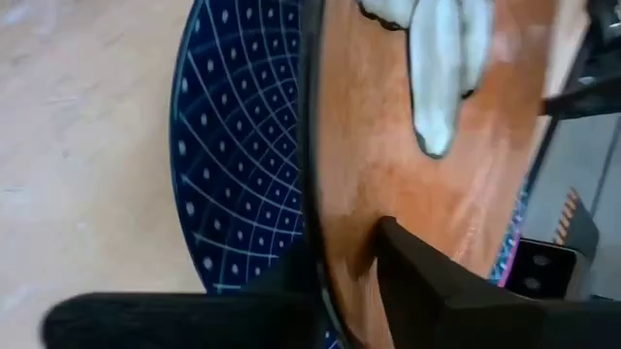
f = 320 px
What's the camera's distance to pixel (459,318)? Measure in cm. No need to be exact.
~5 centimeters
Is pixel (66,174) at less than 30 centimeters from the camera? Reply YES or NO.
YES
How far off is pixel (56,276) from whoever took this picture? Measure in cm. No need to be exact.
~10 centimeters
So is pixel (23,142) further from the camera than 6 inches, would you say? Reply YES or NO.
NO
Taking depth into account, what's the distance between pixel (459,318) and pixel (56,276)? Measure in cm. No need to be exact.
~12 centimeters
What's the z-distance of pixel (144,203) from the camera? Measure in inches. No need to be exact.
~5 inches
